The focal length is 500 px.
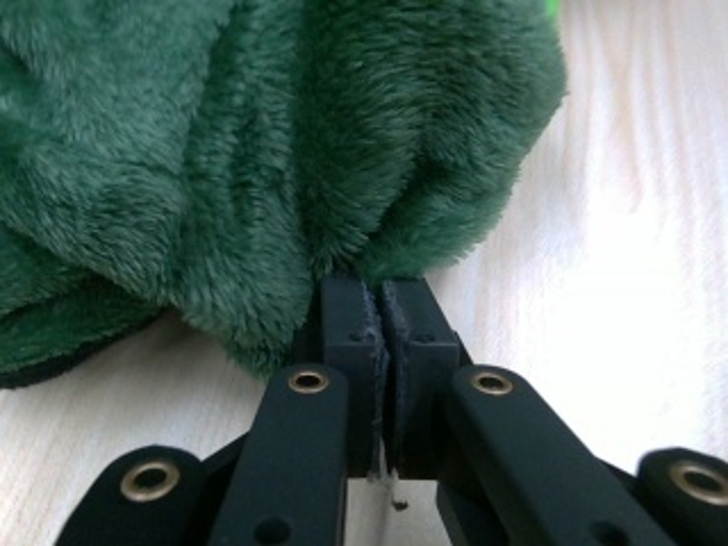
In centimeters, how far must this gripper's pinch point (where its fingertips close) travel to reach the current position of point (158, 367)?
5.2

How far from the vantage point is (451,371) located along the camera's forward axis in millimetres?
78

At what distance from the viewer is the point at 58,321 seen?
10.5 cm

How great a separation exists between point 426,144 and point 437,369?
39 millimetres

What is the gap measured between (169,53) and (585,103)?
0.123m

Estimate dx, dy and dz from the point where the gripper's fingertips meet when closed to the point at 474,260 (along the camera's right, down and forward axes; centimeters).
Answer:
(2.7, -1.1, 1.5)

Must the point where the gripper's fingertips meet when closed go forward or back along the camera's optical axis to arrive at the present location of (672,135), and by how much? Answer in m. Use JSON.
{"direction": "forward", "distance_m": 0.035}

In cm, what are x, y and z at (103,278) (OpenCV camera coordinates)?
(-5.6, 0.1, 10.2)

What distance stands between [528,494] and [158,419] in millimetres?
84

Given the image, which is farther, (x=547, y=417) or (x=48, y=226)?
(x=48, y=226)

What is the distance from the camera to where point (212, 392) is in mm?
111

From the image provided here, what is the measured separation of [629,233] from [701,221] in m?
0.019

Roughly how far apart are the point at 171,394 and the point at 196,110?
2.50 inches

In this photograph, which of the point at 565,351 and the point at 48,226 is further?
the point at 565,351

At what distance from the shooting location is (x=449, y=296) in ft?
0.405

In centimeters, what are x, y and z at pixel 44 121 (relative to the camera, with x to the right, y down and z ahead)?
(-6.3, -3.0, 9.2)

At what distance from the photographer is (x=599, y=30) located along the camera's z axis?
17.5 cm

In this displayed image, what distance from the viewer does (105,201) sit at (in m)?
0.090

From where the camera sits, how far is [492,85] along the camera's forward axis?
8.2 centimetres

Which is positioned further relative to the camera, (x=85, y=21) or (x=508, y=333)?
(x=508, y=333)

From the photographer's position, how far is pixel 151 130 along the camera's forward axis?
0.096 meters

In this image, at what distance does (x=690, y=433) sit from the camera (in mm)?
107

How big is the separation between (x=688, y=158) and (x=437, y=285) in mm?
83

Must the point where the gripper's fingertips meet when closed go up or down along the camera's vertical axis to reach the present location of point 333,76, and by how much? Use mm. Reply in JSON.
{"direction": "up", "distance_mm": 42}

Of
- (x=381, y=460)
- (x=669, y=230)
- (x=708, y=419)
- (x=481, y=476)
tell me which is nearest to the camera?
(x=481, y=476)

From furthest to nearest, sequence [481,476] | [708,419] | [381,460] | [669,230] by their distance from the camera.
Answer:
[669,230] → [708,419] → [381,460] → [481,476]

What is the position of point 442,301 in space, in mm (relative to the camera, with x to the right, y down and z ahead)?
(19, 7, 123)
